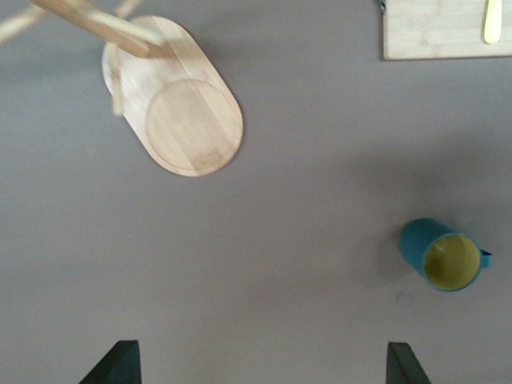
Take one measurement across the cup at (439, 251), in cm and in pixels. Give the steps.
Actual size: about 11.8 cm
Edges: (407, 224), (473, 280)
Size in pixels = sqrt((473 - 407)^2 + (280 - 224)^2) = 87 px
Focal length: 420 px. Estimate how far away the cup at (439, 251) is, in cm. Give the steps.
Depth = focal length * actual size / size in pixels = 420 * 11.8 / 87 = 57.0 cm
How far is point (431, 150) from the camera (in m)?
0.608
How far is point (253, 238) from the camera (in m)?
0.613
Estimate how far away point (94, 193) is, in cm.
58.0
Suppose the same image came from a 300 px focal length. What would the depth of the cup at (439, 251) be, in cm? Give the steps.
Depth = focal length * actual size / size in pixels = 300 * 11.8 / 87 = 40.7 cm
